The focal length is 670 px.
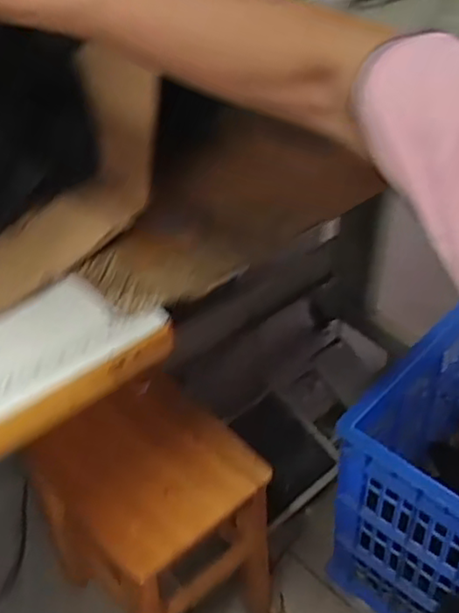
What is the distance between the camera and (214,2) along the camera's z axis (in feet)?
1.42

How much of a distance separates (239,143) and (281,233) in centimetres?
13.0

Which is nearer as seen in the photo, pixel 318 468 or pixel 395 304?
pixel 318 468

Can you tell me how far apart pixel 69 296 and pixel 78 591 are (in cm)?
75.2

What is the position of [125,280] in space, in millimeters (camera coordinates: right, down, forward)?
(-101, -25, 662)

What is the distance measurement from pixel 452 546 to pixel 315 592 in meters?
0.36

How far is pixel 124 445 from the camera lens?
35.83 inches

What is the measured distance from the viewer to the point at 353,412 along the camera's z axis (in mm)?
986

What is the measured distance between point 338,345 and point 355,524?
0.46 m

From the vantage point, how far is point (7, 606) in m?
1.15

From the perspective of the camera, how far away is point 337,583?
46.15 inches

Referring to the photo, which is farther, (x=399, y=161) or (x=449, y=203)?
(x=399, y=161)

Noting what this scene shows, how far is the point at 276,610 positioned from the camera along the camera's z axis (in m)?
1.17

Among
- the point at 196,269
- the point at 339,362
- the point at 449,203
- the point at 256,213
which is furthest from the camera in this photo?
the point at 339,362

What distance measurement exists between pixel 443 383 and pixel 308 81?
965mm

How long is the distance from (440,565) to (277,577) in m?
0.36

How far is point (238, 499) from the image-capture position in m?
0.84

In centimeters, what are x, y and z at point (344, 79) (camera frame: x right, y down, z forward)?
(7.1, -14.0, 41.7)

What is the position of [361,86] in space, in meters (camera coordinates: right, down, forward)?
(0.073, -0.121, 0.369)

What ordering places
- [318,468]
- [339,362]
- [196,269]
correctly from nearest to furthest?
[196,269], [318,468], [339,362]

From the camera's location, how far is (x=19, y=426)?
1.829ft

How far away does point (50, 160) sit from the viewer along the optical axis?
2.319 ft

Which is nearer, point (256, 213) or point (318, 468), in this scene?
point (256, 213)
